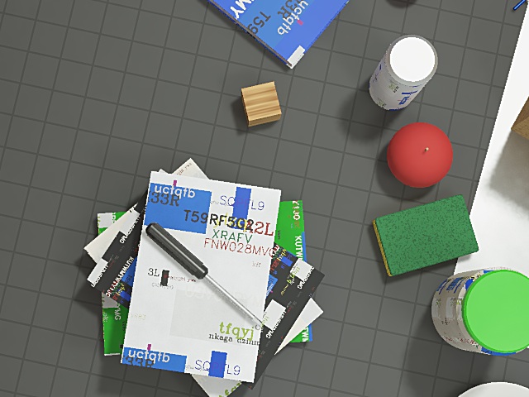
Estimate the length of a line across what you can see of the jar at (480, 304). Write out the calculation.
True size ~ 8.0 cm
Endpoints: (480, 270), (480, 351)
Size in the image = 351 - 270 = 81 px
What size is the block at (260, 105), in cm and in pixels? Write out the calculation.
True size ~ 4.4 cm
Endpoints: (256, 85), (265, 123)
Size in the image = sqrt((265 - 256)**2 + (123 - 85)**2) = 39 px
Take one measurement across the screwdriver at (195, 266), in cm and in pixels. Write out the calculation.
True size ~ 15.2 cm
Endpoints: (148, 225), (261, 324)
Size in the image = sqrt((261 - 148)**2 + (324 - 225)**2) = 150 px
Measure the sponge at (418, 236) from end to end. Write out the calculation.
True size ~ 10.3 cm
Endpoints: (380, 248), (470, 222)
Size in the image = sqrt((470 - 380)**2 + (248 - 222)**2) = 94 px
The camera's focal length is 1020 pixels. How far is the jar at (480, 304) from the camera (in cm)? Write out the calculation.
Distance from the camera = focal length * true size / size in the image = 1020 * 8.0 / 81 = 100.7 cm
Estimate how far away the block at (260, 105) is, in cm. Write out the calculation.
Distance from the camera = focal length * true size / size in the image = 1020 * 4.4 / 39 = 115.1 cm
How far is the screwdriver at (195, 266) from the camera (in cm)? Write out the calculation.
Distance from the camera = focal length * true size / size in the image = 1020 * 15.2 / 150 = 103.4 cm
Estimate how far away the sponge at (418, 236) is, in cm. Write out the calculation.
Distance from the camera = focal length * true size / size in the image = 1020 * 10.3 / 94 = 111.8 cm
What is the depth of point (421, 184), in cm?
110.0
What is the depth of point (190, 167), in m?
1.098
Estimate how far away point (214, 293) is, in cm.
104.2
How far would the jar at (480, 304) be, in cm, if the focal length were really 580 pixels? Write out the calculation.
Distance from the camera = focal length * true size / size in the image = 580 * 8.0 / 81 = 57.3 cm
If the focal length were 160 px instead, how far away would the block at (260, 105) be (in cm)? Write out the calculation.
Distance from the camera = focal length * true size / size in the image = 160 * 4.4 / 39 = 18.1 cm
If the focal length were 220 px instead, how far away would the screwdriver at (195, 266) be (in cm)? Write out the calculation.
Distance from the camera = focal length * true size / size in the image = 220 * 15.2 / 150 = 22.3 cm
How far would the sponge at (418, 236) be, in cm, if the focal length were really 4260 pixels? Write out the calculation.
Distance from the camera = focal length * true size / size in the image = 4260 * 10.3 / 94 = 466.8 cm
